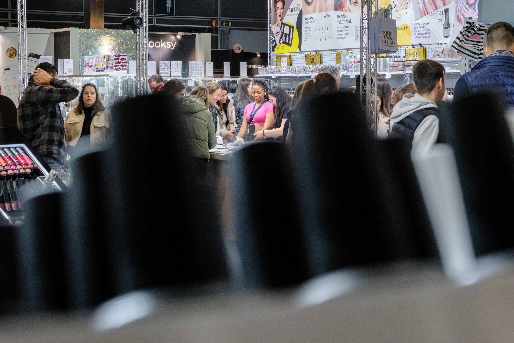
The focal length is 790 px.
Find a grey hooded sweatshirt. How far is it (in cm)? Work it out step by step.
Location: (425, 125)
Opposite edges: (405, 94), (430, 148)
Size in pixels = √((430 - 405)² + (148 - 94)²) = 60 px
True size ≈ 37.7 cm
Distance = focal length · true size / size in pixels = 790 · 37.7 / 60 = 496.4 cm
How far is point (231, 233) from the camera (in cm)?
242.2
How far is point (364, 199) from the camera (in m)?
2.403
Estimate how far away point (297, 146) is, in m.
2.409
